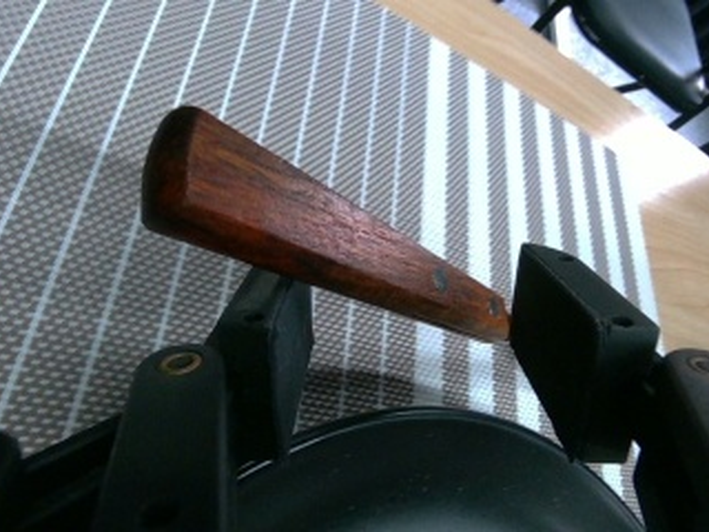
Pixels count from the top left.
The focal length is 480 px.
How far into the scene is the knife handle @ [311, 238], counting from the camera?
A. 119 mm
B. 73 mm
B
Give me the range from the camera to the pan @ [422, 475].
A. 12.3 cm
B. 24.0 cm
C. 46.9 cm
A
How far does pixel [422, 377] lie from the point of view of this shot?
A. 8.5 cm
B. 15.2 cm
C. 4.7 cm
B
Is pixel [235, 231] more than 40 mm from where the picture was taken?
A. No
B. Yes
B
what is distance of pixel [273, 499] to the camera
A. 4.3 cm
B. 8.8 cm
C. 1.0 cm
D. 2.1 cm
B
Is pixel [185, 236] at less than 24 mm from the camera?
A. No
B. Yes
A
